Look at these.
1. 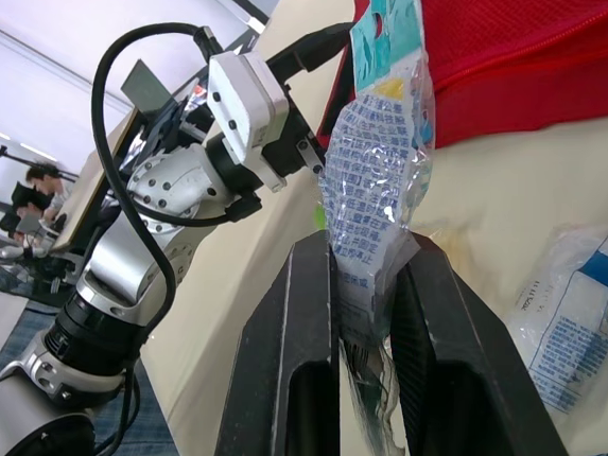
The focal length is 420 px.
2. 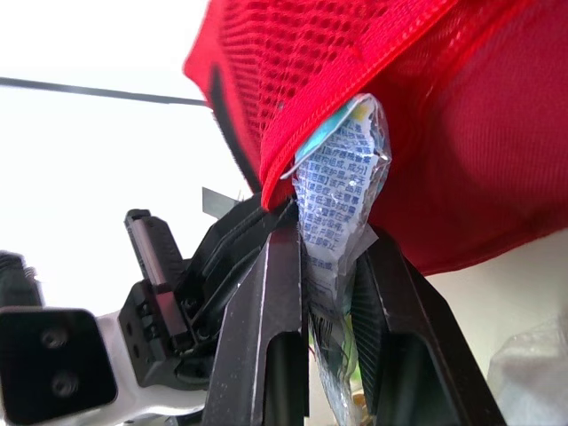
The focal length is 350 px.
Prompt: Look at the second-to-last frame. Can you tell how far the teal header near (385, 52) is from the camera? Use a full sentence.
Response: The image puts the teal header near (385, 52) at a depth of 3 in.

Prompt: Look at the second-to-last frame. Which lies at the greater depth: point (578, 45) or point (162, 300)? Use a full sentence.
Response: Of point (578, 45) and point (162, 300), the more remote from the camera is point (162, 300).

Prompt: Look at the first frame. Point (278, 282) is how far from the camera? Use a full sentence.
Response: The estimated depth of point (278, 282) from the camera is 3 in.

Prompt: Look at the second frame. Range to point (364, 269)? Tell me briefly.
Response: The distance between the lens and point (364, 269) is 3 in.

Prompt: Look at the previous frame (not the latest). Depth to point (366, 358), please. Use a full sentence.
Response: From where the picture was taken, point (366, 358) is about 3 in away.

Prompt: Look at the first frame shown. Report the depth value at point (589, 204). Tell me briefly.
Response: The range from the camera to point (589, 204) is 7 in.

